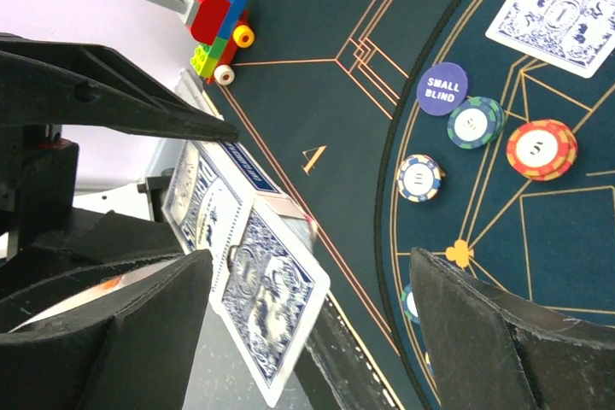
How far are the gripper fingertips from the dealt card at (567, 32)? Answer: 27.6 centimeters
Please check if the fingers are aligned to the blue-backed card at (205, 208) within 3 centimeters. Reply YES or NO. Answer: NO
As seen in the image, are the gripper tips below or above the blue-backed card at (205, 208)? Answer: below
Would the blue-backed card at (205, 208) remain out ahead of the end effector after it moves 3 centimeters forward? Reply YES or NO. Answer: YES
